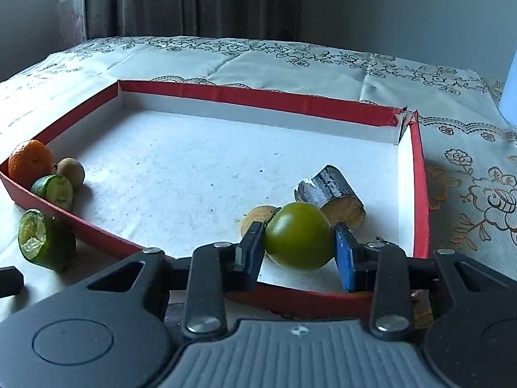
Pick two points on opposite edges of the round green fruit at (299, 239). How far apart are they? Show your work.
Actual size ≈ 2.8 cm
Edges: (299, 202), (299, 270)
Size in the image = 270 - 202 = 68 px
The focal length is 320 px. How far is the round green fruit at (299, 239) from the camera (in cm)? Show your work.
Distance from the camera = focal length × actual size / size in the image = 320 × 2.8 / 68 = 13.2 cm
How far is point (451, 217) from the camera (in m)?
0.217
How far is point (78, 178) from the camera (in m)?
0.207
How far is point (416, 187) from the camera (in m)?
0.201
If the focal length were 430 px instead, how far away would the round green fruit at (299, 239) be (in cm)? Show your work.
Distance from the camera = focal length × actual size / size in the image = 430 × 2.8 / 68 = 17.7 cm
